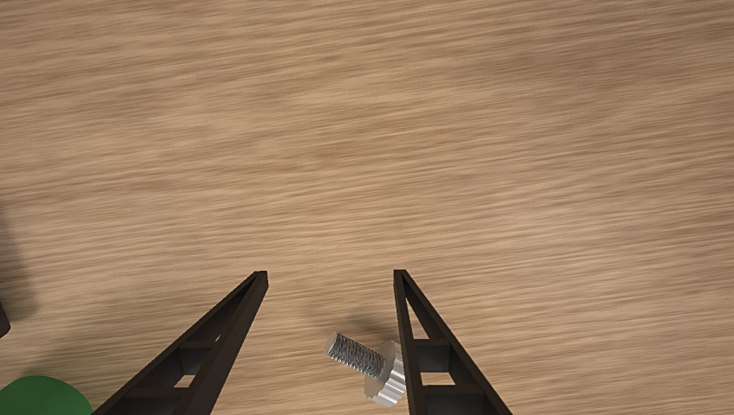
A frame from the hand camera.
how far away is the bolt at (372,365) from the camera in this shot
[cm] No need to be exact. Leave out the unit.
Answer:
17
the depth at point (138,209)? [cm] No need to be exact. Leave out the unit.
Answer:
16
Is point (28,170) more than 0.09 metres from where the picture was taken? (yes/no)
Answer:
Yes
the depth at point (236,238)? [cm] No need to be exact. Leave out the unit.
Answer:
17
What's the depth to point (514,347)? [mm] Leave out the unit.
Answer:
192
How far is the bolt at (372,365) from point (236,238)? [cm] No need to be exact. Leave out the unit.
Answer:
9
